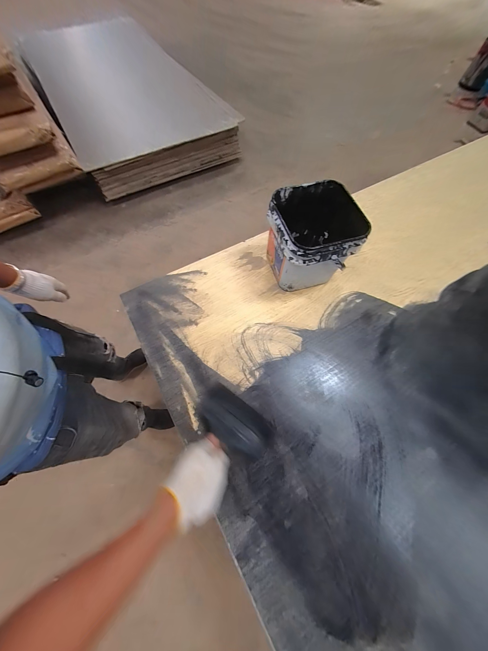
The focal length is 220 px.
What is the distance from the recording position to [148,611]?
90.0cm

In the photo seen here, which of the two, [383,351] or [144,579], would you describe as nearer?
[383,351]

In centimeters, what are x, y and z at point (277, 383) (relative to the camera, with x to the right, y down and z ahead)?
(8.8, 15.1, 56.8)

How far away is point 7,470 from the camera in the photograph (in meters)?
0.375

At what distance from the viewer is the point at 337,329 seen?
632 millimetres

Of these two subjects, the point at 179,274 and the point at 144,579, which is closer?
the point at 179,274

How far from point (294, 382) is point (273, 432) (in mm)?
132

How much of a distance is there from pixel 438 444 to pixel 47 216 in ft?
7.986

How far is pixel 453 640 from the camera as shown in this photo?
1.264ft

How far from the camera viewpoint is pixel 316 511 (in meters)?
0.460

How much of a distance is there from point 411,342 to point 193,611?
134.1 cm

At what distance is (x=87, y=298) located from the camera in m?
1.369

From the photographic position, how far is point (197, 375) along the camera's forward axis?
0.566 meters

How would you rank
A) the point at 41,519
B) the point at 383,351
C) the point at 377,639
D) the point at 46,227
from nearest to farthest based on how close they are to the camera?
the point at 377,639
the point at 383,351
the point at 41,519
the point at 46,227

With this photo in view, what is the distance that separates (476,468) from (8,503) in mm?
1950

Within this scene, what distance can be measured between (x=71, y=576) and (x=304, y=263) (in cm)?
63.2

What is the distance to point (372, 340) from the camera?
0.622m

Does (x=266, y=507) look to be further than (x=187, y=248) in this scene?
No

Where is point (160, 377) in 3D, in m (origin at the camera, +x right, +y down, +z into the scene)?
(-0.214, 0.134, 0.561)

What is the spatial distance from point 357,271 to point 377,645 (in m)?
0.824

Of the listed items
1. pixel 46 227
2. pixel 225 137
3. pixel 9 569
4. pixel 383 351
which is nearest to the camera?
pixel 383 351

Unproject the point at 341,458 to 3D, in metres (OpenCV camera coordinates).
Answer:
(0.222, 0.304, 0.502)

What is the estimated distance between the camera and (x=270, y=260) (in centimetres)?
68.5
